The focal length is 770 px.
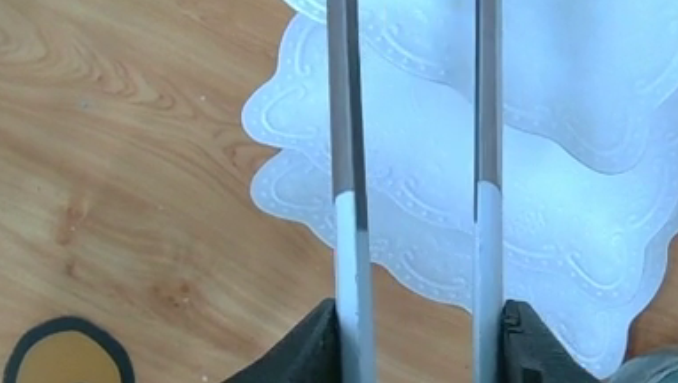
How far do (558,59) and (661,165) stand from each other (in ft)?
0.393

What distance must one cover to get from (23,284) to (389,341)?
24.1 cm

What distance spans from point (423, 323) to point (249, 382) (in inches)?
14.59

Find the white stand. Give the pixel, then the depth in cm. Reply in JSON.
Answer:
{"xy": [600, 68], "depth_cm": 22.0}

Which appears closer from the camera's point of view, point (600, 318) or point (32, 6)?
point (600, 318)

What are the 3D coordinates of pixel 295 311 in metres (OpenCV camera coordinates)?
(-0.025, 0.075, 0.483)

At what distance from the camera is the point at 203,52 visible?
541 millimetres

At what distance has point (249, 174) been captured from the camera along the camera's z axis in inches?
20.16

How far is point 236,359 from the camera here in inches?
19.04

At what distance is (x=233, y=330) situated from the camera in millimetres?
489

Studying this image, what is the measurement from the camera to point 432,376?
45.6cm

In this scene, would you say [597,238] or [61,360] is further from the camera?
[61,360]

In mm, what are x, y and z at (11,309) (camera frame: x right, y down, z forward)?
(-206, 76, 523)

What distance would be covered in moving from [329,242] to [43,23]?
26.8 cm

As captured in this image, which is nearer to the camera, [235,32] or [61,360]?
[61,360]

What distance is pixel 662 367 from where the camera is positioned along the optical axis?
0.350 m

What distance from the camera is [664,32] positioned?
21.5 centimetres

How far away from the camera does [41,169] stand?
543 millimetres
